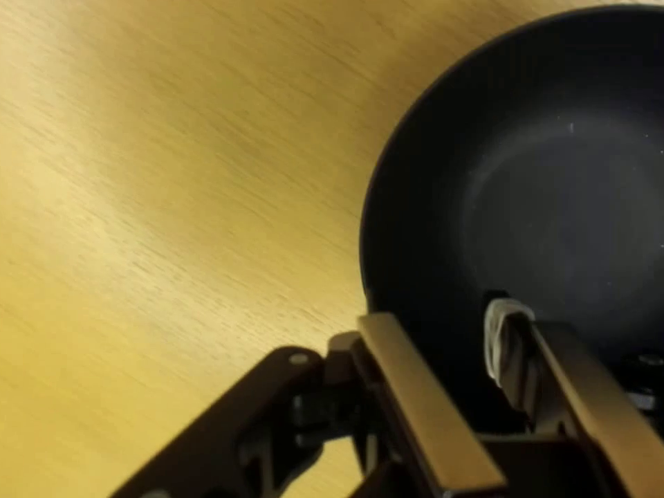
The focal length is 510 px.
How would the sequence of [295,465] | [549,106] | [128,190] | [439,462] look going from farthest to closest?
[128,190], [549,106], [295,465], [439,462]

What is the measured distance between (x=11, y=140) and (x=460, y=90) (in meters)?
0.26

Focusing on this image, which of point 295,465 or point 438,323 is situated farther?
point 438,323

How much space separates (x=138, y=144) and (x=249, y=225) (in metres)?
0.07

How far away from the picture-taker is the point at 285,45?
9.55 inches

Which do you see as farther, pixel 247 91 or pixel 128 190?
pixel 128 190

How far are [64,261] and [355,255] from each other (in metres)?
0.19

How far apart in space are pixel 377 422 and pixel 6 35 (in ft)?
0.94

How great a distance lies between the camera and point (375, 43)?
0.23 metres

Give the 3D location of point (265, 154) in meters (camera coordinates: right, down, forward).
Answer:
(-0.034, -0.049, 0.266)

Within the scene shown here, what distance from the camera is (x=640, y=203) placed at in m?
0.22

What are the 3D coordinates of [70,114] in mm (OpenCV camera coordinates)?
(-142, -74, 282)

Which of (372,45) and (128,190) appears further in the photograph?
(128,190)

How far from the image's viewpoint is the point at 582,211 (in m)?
0.22

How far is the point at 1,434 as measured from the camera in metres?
0.41

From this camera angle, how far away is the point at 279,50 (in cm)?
24.4

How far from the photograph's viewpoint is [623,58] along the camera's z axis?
0.17 m

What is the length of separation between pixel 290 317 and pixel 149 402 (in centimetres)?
13.4

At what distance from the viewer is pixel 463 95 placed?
0.609 feet

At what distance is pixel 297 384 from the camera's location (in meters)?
0.11

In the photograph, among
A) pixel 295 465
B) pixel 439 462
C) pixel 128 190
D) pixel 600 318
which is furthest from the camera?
pixel 128 190

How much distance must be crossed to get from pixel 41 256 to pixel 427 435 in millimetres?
314

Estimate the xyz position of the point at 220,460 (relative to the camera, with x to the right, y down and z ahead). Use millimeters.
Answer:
(-19, 36, 86)
